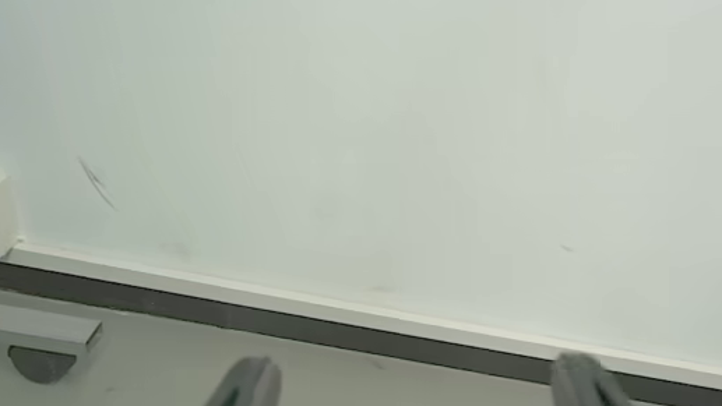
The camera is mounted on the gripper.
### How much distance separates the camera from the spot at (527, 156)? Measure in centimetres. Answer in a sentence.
The spot at (527, 156) lies at roughly 72.9 cm from the camera.

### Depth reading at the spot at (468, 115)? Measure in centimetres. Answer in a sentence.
From the lens, the spot at (468, 115) is about 71.8 cm away.

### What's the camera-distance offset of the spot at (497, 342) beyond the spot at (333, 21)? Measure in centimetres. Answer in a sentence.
The spot at (497, 342) is farther from the camera than the spot at (333, 21) by 12.2 cm.

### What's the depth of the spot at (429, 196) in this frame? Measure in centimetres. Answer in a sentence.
The distance between the camera and the spot at (429, 196) comes out to 76.1 cm.

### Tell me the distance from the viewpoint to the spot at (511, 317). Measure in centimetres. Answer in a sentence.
From the look of it, the spot at (511, 317) is 81.5 cm from the camera.

